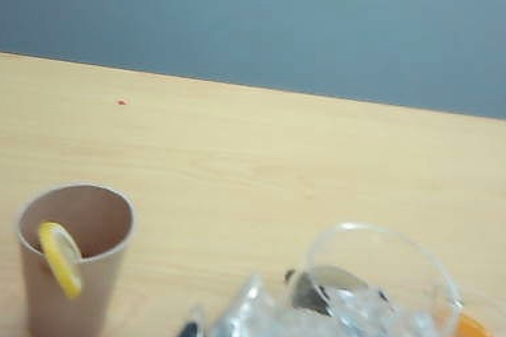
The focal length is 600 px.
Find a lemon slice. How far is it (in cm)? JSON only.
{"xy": [60, 250], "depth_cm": 34.6}
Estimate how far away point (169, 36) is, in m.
1.517
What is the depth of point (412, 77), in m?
1.702
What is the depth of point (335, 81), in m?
1.659
